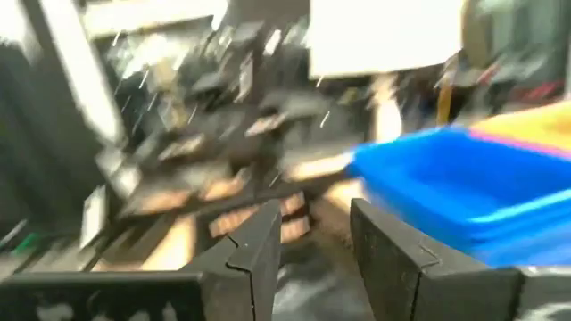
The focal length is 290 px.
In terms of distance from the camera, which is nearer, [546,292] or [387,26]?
[546,292]

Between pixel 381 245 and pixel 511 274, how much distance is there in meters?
0.040

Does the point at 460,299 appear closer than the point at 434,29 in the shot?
Yes

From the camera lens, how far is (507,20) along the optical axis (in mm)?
3467

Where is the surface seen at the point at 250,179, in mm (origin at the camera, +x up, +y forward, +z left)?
(-45, 694, 100)

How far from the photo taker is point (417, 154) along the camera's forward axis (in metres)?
0.302

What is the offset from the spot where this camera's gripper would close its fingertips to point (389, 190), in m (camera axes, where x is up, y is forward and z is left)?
(-0.002, 0.094, -0.057)

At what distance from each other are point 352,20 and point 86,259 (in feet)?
2.283

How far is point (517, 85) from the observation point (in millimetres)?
2738

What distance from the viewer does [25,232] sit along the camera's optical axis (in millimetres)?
722

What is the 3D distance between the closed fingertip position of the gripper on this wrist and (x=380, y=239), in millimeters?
34

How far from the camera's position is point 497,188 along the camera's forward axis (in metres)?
0.244

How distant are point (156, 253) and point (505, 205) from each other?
23.63 inches

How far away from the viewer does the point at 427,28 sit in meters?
0.490

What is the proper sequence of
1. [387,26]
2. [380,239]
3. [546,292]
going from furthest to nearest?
[387,26] → [380,239] → [546,292]

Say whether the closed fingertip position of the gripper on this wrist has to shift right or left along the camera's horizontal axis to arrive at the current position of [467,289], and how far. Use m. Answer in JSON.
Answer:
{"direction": "right", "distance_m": 0.018}

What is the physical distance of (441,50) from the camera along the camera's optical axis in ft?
1.649

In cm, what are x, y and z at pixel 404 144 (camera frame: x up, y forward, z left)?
(1.7, 29.9, -11.5)

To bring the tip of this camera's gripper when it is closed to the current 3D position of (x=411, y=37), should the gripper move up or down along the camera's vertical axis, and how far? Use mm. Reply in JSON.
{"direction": "up", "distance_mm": 222}

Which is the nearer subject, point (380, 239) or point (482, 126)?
point (380, 239)

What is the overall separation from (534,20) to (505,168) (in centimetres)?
454.2

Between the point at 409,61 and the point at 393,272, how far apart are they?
48.2cm

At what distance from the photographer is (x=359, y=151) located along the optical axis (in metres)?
0.294

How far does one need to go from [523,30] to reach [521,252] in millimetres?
4547

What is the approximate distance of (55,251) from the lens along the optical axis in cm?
66.9

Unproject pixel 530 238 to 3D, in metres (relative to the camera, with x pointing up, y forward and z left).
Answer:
(-0.044, 0.163, -0.135)

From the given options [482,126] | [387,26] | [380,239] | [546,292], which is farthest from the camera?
[387,26]
